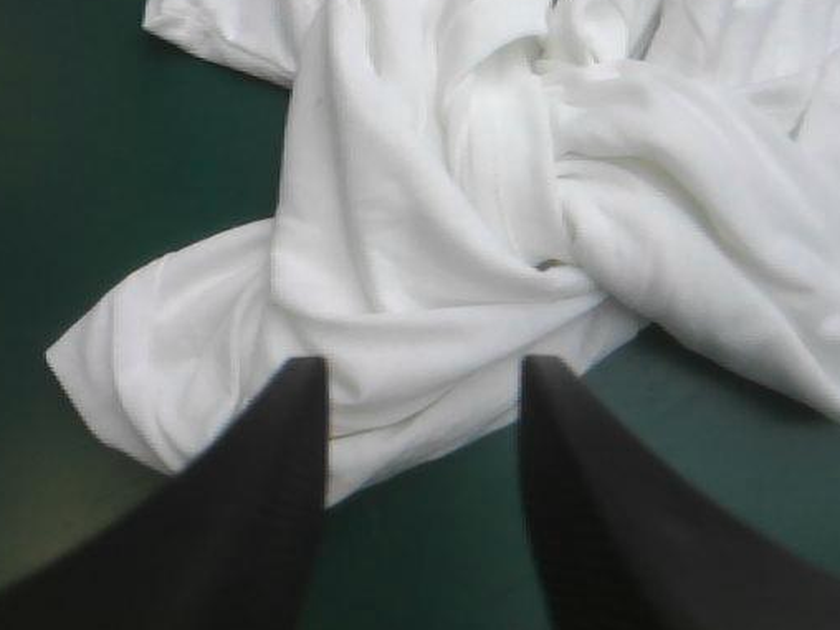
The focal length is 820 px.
What advance is still needed to bring the fingertips level with the white cloth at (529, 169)?

12.2 cm.

Side of the white cloth with respect to the end effector: left or right?

Right.

